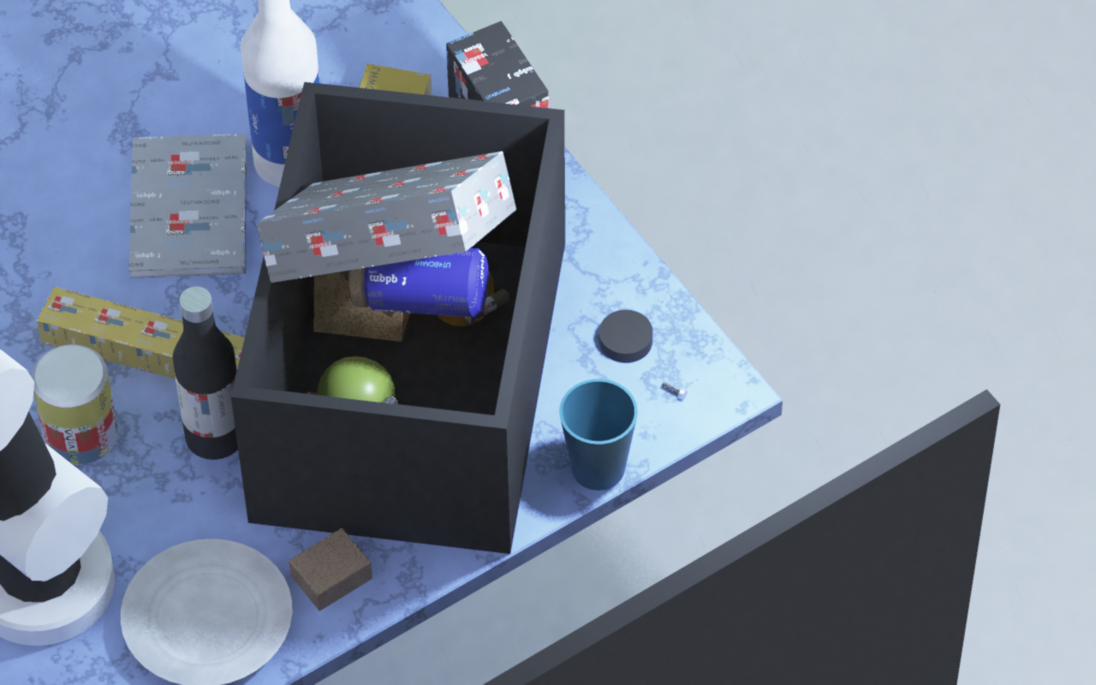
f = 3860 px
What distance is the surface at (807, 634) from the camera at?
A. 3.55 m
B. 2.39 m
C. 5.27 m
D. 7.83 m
A.
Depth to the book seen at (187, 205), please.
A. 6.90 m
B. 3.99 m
B.
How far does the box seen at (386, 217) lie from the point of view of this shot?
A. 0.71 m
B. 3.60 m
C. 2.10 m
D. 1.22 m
B.
